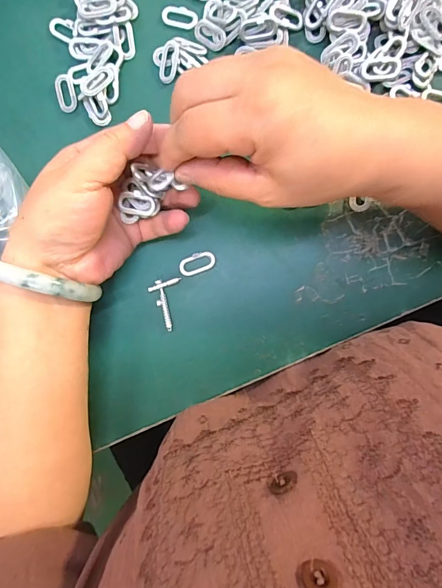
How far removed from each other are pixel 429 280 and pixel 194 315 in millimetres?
167

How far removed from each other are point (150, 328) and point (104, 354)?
0.039m

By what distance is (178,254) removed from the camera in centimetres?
26.3

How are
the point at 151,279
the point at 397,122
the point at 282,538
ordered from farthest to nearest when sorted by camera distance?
the point at 151,279
the point at 397,122
the point at 282,538

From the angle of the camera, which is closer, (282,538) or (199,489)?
(282,538)

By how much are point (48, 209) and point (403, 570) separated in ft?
0.713

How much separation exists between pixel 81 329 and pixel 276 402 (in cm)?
12.9

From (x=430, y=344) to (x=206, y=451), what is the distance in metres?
0.135

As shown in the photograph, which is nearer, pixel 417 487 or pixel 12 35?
pixel 417 487

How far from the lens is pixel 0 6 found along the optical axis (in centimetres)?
26.8

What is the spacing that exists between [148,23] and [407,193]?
0.736 feet

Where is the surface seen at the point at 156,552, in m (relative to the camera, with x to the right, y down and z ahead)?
(-0.029, 0.114, 0.161)

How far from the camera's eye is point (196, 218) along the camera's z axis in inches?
10.37

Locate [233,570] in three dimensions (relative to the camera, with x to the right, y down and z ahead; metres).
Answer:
(0.004, 0.106, 0.142)

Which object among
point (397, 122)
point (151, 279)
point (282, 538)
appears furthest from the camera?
point (151, 279)

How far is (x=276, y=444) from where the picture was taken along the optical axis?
194mm

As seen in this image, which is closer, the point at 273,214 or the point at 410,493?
the point at 410,493

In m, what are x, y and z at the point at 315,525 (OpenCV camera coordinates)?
(0.038, 0.093, 0.152)

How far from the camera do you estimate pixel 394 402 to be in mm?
178

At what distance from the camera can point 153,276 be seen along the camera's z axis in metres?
0.263

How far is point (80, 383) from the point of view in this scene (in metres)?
0.229

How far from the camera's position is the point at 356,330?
0.264m

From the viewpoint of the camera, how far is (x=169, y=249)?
0.263 metres
